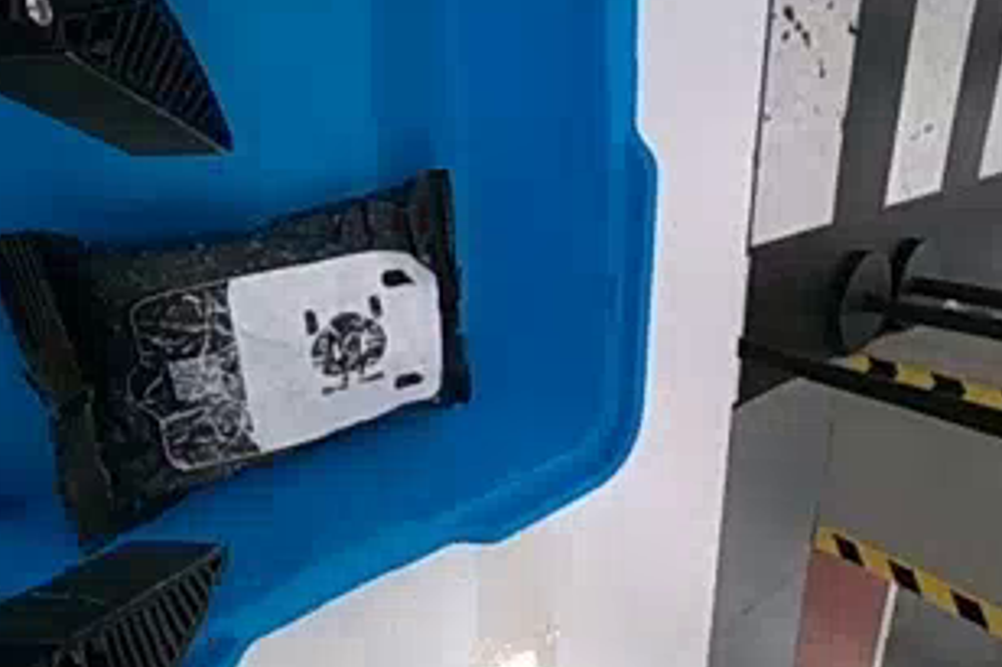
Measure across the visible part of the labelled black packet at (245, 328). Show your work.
True size ≈ 13.0 cm
Endpoints: (39, 393), (455, 264)
Size in pixels = √((455 − 39)² + (393 − 264)²) = 436 px
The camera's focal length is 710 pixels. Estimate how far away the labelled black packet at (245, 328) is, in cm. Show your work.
Depth = focal length × true size ÷ size in pixels = 710 × 13.0 ÷ 436 = 21.2 cm
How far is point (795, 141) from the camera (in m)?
1.781
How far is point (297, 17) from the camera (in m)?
0.236
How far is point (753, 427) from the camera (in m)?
2.026
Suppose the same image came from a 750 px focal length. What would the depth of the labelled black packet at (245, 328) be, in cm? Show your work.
Depth = focal length × true size ÷ size in pixels = 750 × 13.0 ÷ 436 = 22.4 cm
